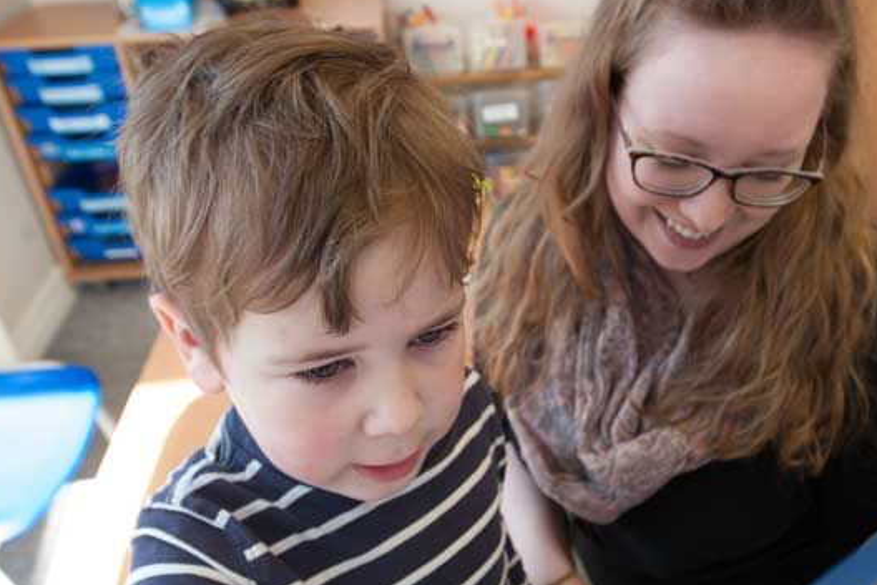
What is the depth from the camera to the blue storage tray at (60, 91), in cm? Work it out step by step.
Edge pixels: (11, 94), (125, 91)
Physical size across the view ≈ 33.7 cm
Apparent size = √((125 - 11)² + (94 - 91)²) = 114 px
Focal length ≈ 800 px
Depth = focal length · physical size / apparent size = 800 · 33.7 / 114 = 236.5 cm
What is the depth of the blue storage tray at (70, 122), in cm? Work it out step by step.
Edge pixels: (15, 116), (126, 109)
Physical size across the view ≈ 33.3 cm
Apparent size = √((126 - 15)² + (116 - 109)²) = 111 px
Depth = focal length · physical size / apparent size = 800 · 33.3 / 111 = 240.0 cm
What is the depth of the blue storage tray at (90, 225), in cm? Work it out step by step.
Edge pixels: (59, 226), (129, 226)
Physical size across the view ≈ 22.4 cm
Apparent size = 129 - 59 = 70 px
Depth = focal length · physical size / apparent size = 800 · 22.4 / 70 = 256.0 cm
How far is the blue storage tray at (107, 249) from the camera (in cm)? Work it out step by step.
Edge pixels: (67, 249), (138, 249)
Physical size across the view ≈ 23.3 cm
Apparent size = 138 - 67 = 71 px
Depth = focal length · physical size / apparent size = 800 · 23.3 / 71 = 262.5 cm
